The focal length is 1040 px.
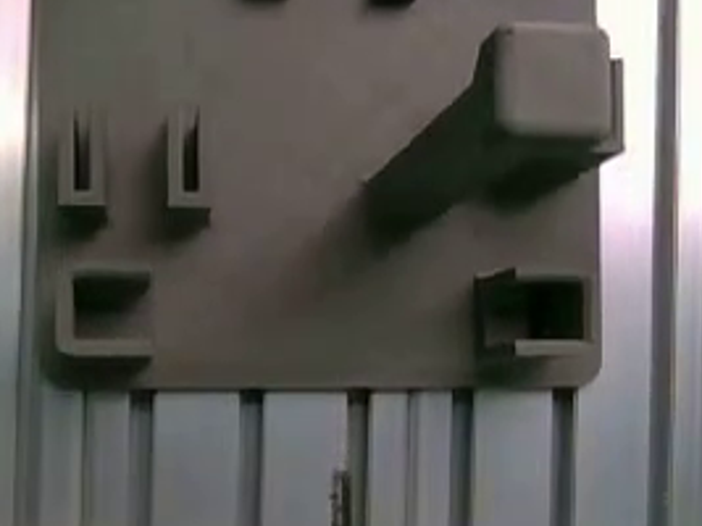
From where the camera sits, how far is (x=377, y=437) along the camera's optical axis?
1.242ft

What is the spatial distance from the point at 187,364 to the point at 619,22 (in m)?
0.212

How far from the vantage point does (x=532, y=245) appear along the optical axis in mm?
395

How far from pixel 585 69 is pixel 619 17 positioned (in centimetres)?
17.8

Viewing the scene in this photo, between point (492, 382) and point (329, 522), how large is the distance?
7.9 cm

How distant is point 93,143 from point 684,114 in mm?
227

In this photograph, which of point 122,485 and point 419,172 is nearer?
point 419,172

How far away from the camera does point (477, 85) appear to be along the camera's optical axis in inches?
10.43

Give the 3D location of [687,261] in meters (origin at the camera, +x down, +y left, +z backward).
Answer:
(0.000, -0.129, -0.412)

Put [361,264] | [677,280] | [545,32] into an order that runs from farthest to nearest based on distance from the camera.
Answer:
[677,280] → [361,264] → [545,32]

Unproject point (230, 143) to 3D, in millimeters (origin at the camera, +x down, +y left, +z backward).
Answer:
(-42, 43, -378)

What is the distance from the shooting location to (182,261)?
1.206 feet

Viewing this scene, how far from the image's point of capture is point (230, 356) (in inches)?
14.43

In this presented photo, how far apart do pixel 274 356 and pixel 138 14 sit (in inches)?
5.11

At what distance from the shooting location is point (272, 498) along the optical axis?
1.205 ft

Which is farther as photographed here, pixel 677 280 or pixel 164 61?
pixel 677 280

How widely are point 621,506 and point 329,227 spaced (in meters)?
0.153

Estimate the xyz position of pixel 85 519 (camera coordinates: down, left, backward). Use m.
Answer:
(0.090, 0.093, -0.354)

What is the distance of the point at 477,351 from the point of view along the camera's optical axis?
38.5 cm

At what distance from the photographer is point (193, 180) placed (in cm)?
35.9

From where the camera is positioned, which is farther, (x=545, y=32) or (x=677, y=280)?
(x=677, y=280)

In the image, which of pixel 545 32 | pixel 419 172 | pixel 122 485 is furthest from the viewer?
pixel 122 485

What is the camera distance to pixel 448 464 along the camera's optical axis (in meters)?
0.383
